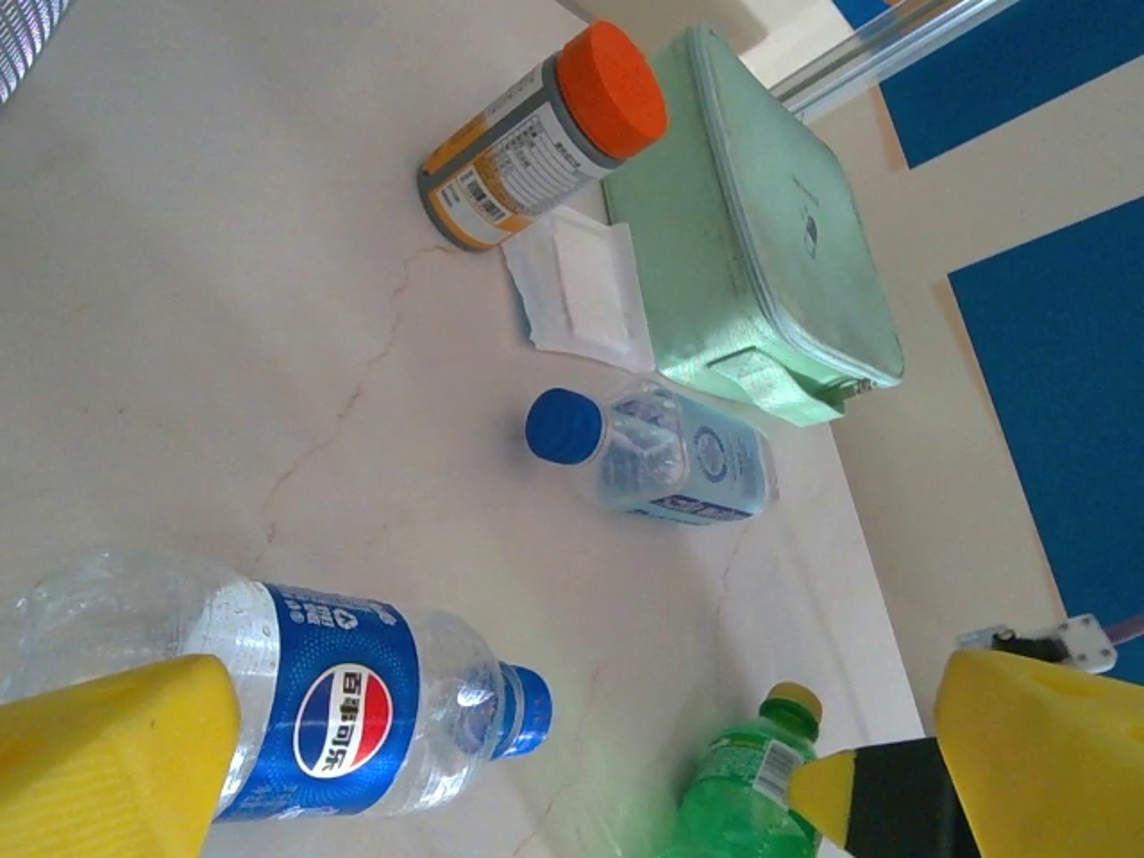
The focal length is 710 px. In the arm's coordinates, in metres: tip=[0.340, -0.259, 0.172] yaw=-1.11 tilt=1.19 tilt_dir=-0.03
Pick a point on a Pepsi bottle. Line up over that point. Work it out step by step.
Pepsi bottle: at (340, 698)
Spot straight below the gripper: (138, 756)
Error right in the picture ~ 0.021 m
Error up in the picture ~ 0.012 m
Picture right, in the arm's axes = (cos(yaw), sin(yaw)) = (cos(-1.11), sin(-1.11)) = (0.445, -0.896)
Picture up, in the arm's axes = (-sin(yaw), cos(yaw)) = (0.896, 0.445)
Move = error right * picture right + error up * picture up = 0.021 * (0.445, -0.896) + 0.012 * (0.896, 0.445) = (0.020, -0.013) m
Goal = tip + move = (0.340, -0.259) + (0.020, -0.013) = (0.360, -0.272) m
Length of the move = sqrt(0.020**2 + (-0.013)**2) = 0.024 m
Already lined up (within 0.02 m)? 0.024 >= 0.02, so no
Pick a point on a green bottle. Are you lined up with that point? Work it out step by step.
Green bottle: at (742, 796)
Spot straight below the gripper: (138, 756)
Error right in the picture ~ 0.242 m
Error up in the picture ~ -0.005 m
Picture right, in the arm's axes = (cos(yaw), sin(yaw)) = (cos(-1.11), sin(-1.11)) = (0.445, -0.896)
Picture up, in the arm's axes = (-sin(yaw), cos(yaw)) = (0.896, 0.445)
Move = error right * picture right + error up * picture up = 0.242 * (0.445, -0.896) + (-0.005) * (0.896, 0.445) = (0.103, -0.219) m
Goal = tip + move = (0.340, -0.259) + (0.103, -0.219) = (0.443, -0.478) m
Length of the move = sqrt(0.103**2 + (-0.219)**2) = 0.242 m
Lined up (within 0.02 m)? 0.242 >= 0.02, so no
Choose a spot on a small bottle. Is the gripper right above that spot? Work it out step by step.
Small bottle: at (662, 456)
Spot straight below the gripper: (138, 756)
Error right in the picture ~ 0.167 m
Error up in the picture ~ 0.132 m
Picture right, in the arm's axes = (cos(yaw), sin(yaw)) = (cos(-1.11), sin(-1.11)) = (0.445, -0.896)
Picture up, in the arm's axes = (-sin(yaw), cos(yaw)) = (0.896, 0.445)
Move = error right * picture right + error up * picture up = 0.167 * (0.445, -0.896) + 0.132 * (0.896, 0.445) = (0.193, -0.091) m
Goal = tip + move = (0.340, -0.259) + (0.193, -0.091) = (0.533, -0.350) m
Length of the move = sqrt(0.193**2 + (-0.091)**2) = 0.213 m
Lined up (within 0.02 m)? 0.213 >= 0.02, so no
